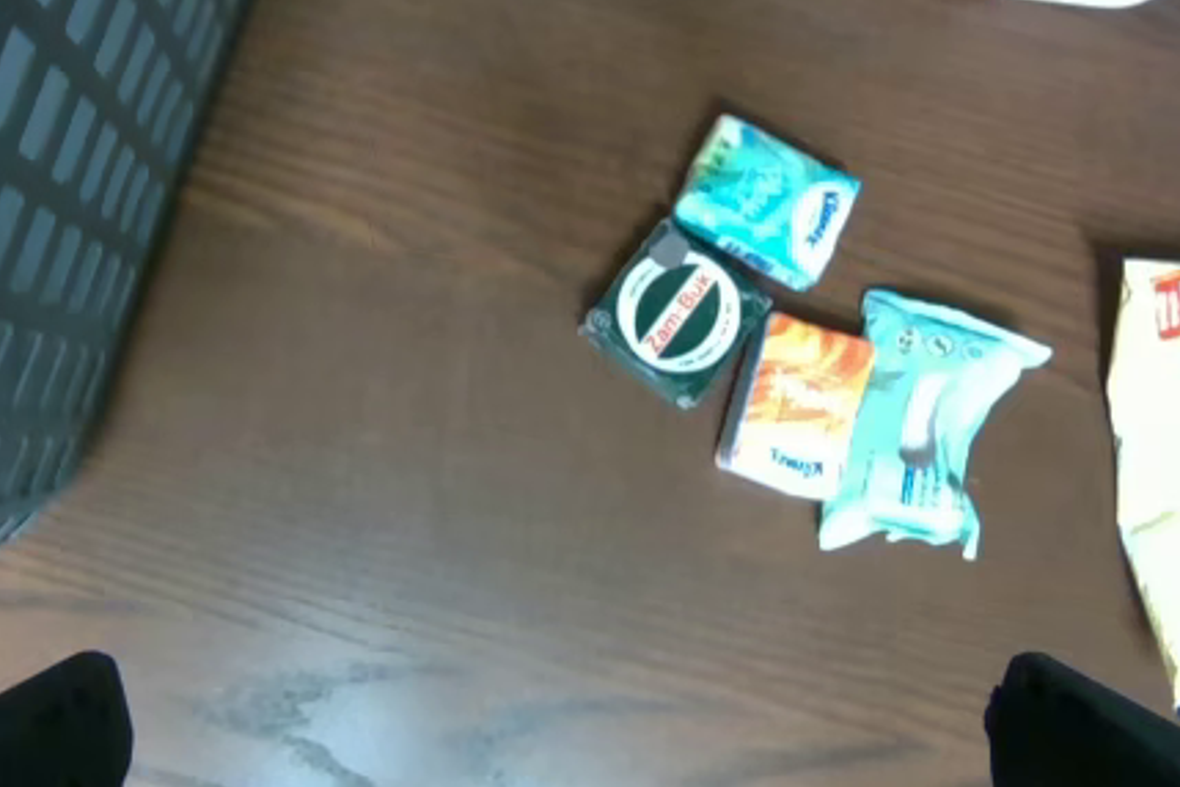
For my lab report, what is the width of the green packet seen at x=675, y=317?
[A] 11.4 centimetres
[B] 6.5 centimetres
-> [B] 6.5 centimetres
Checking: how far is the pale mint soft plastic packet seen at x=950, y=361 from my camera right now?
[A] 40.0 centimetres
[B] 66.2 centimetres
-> [A] 40.0 centimetres
